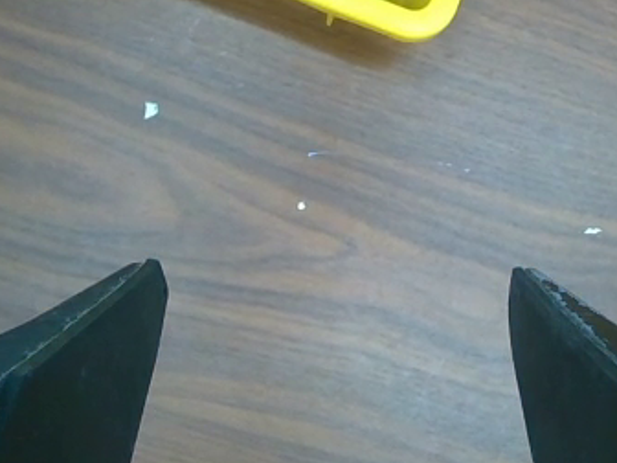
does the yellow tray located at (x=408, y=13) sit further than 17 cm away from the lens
yes
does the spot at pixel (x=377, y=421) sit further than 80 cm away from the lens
no
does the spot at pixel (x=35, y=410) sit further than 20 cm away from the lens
no
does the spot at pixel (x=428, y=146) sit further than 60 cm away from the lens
no
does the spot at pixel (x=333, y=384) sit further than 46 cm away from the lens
no
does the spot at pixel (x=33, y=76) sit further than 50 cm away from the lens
no
